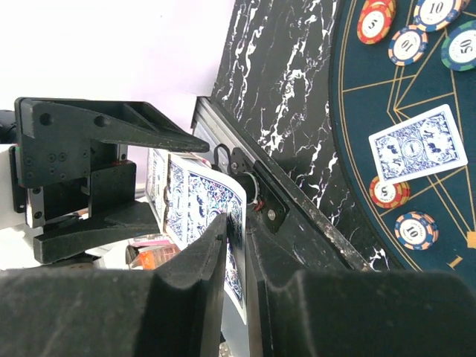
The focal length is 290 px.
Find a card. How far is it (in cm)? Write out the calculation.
Pixel: (422, 146)
Opposite edges: (407, 120), (425, 175)
Size in the image = √((425 − 407)² + (175 − 120)²) = 58 px
Physical size ≈ 6.3 cm
Distance from the camera = focal length × physical size ÷ size in the image = 290 × 6.3 ÷ 58 = 31.5 cm
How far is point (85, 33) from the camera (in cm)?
54.8
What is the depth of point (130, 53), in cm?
60.8
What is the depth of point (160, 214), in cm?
23.6
